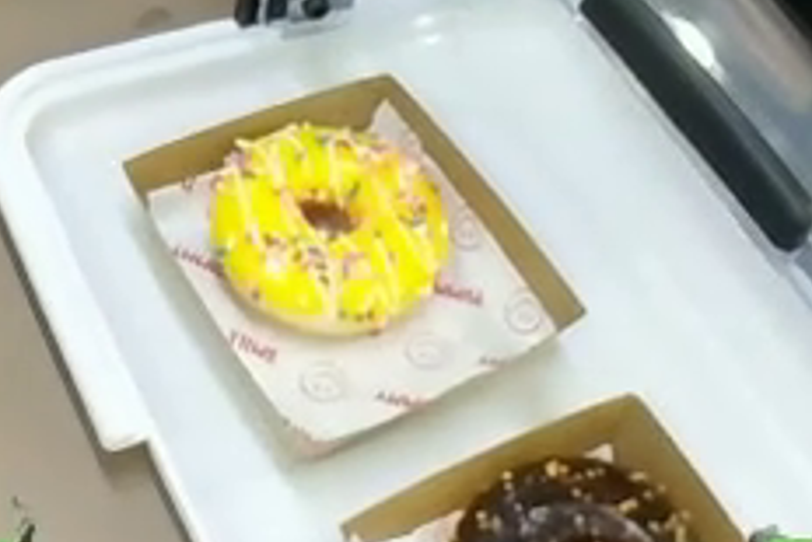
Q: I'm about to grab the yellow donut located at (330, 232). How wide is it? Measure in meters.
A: My estimate is 0.091 meters.
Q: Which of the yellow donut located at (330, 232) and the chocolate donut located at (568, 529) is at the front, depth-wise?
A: Going with the chocolate donut.
